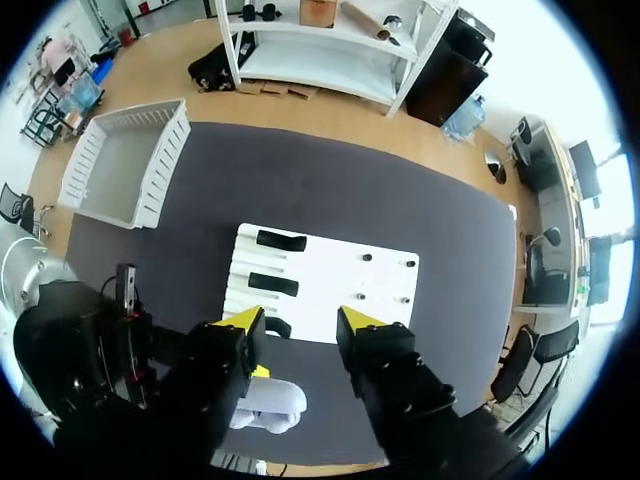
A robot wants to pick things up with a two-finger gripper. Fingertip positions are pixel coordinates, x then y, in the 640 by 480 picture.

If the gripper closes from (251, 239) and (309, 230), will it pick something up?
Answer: Yes

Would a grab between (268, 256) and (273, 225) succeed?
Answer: Yes

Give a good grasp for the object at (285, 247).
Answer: [[279, 257], [284, 228]]

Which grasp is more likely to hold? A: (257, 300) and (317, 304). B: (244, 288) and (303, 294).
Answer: B

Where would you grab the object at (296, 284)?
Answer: [[271, 297], [277, 268]]

